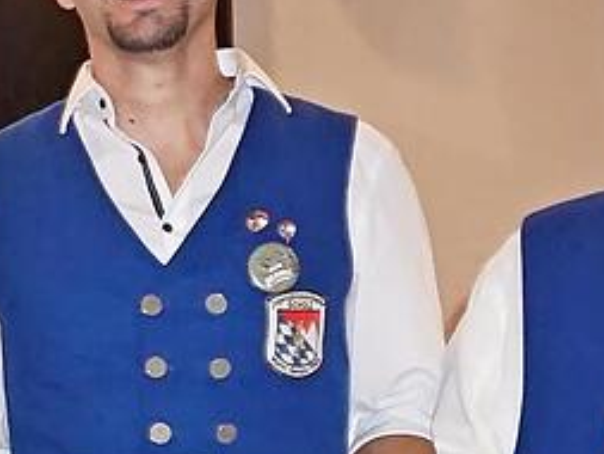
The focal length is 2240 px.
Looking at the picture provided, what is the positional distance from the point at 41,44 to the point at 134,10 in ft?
8.18

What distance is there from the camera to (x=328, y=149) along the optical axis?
302 cm

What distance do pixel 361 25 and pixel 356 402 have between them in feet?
13.1

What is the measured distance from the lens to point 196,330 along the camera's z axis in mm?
2873

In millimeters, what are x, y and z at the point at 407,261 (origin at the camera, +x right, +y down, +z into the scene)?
(139, 46, 2985)

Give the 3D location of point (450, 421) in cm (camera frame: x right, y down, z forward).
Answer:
(19, 25, 286)

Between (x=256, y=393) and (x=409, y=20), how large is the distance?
412cm

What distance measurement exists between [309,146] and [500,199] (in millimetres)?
3962

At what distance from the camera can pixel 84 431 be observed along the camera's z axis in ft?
9.36

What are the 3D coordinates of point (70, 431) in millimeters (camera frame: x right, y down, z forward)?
(-297, 262, 2858)

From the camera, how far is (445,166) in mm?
6890

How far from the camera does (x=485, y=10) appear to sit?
6.96 meters

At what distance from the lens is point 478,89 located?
273 inches

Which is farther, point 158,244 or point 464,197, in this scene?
point 464,197

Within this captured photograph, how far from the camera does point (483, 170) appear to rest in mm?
6920

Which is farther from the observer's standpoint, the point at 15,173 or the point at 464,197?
the point at 464,197

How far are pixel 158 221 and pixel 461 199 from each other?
13.2 ft

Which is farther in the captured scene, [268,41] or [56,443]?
[268,41]

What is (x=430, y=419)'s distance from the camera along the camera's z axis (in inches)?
116

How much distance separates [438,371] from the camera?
2968 millimetres

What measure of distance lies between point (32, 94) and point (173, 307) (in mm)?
2639
